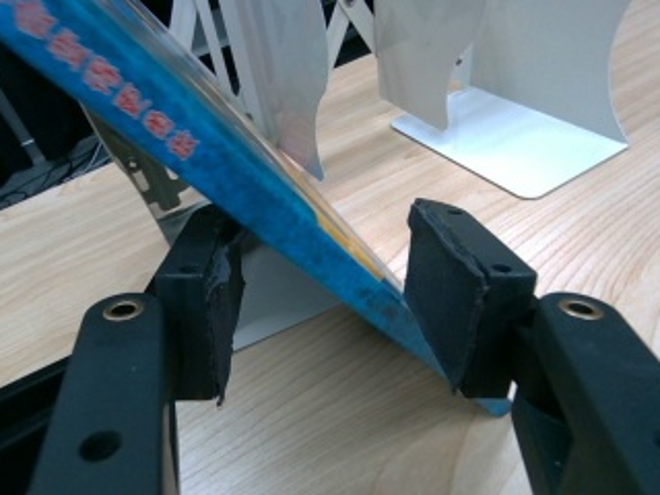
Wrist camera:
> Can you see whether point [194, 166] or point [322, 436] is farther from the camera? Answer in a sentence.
Between point [194, 166] and point [322, 436], the more distant from the lens is point [322, 436].
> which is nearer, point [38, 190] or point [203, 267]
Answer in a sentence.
Comparing point [38, 190] with point [203, 267], the nearer to the camera is point [203, 267].
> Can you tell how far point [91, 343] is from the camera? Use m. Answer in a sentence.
From where the picture was taken, point [91, 343] is about 0.064m away.
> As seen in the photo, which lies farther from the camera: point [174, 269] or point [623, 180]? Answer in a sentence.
Checking point [174, 269] against point [623, 180], the farther from the camera turns out to be point [623, 180].
